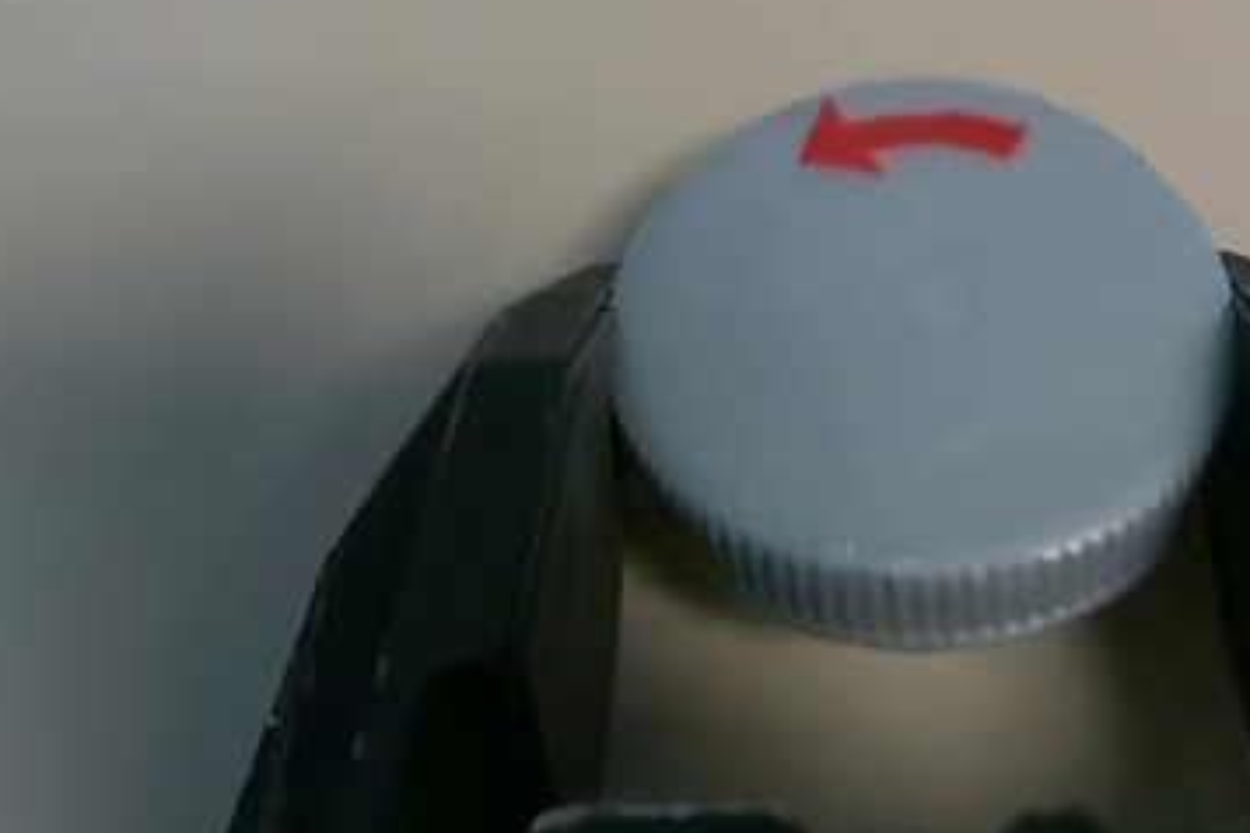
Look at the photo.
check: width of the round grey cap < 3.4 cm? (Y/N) N.
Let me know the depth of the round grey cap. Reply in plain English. Judging by eye, the round grey cap is 10.9 cm from the camera.
